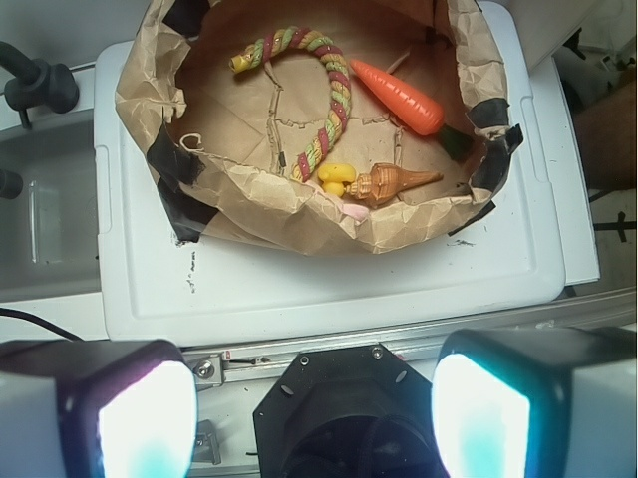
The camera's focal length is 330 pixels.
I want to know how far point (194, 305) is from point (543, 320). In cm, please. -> My estimate is 30.8 cm.
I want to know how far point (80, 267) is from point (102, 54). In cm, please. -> My estimate is 21.0 cm.
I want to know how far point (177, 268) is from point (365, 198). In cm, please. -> My estimate is 17.3 cm.
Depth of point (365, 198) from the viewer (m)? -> Approximately 0.276 m.
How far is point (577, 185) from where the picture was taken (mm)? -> Looks like 284 mm.
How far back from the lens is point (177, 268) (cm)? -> Roughly 28.8 cm from the viewpoint.
